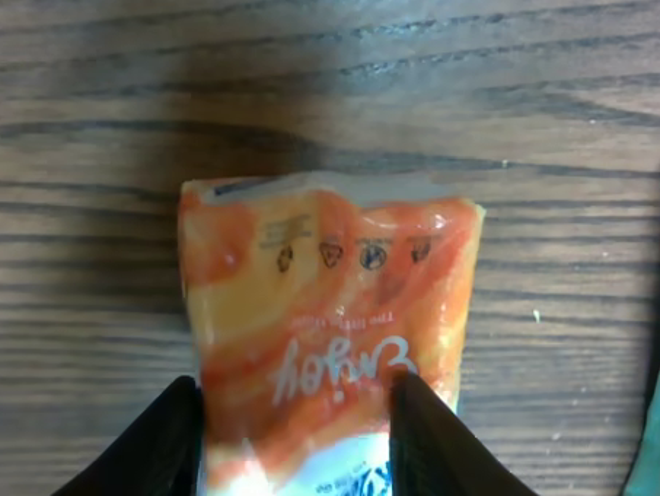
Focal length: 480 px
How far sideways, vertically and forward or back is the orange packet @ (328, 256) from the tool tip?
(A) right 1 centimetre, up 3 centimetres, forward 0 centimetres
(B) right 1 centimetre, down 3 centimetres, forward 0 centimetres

(A)

